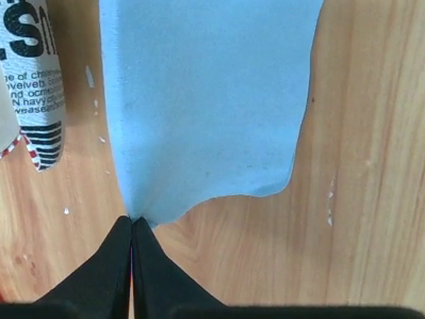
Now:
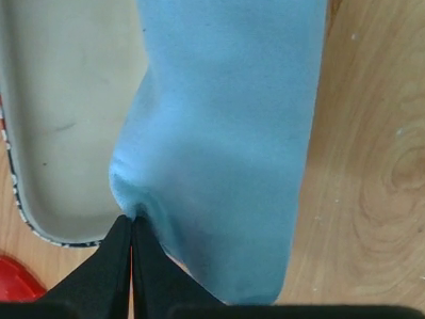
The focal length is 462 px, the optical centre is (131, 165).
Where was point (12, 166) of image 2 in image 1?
out of view
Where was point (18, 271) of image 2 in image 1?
out of view
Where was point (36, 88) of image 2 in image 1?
out of view
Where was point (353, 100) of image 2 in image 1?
out of view
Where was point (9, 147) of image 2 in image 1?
out of view
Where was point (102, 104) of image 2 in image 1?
out of view
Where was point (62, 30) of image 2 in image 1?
out of view
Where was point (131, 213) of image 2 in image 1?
on the gripper
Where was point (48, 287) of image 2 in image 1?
out of view
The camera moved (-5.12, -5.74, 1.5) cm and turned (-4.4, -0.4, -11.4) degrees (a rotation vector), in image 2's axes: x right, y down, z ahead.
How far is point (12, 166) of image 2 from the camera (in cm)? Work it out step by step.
Same point in image 1: out of view, so can't triangulate
Depth by eye ≈ 16.3 cm
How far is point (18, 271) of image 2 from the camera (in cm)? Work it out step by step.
Same point in image 1: out of view, so can't triangulate
Depth by eye ≈ 27.5 cm
